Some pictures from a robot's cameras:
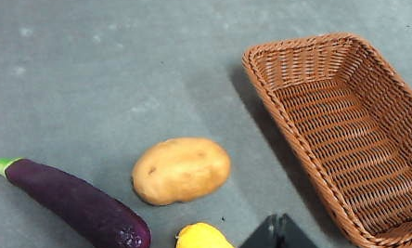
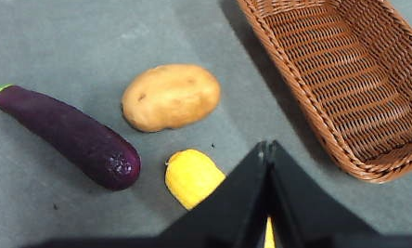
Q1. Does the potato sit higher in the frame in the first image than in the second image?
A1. No

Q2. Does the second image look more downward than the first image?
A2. Yes

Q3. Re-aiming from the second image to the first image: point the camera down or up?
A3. Up

